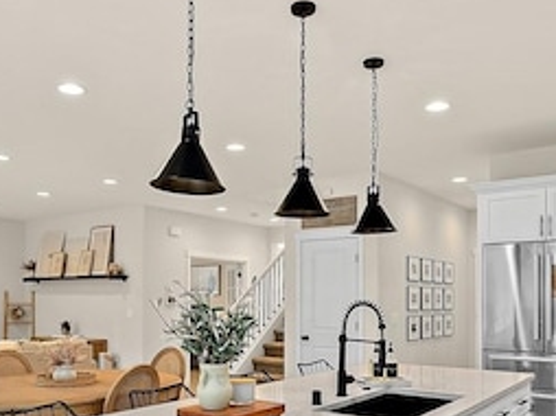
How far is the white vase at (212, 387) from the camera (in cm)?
213.1
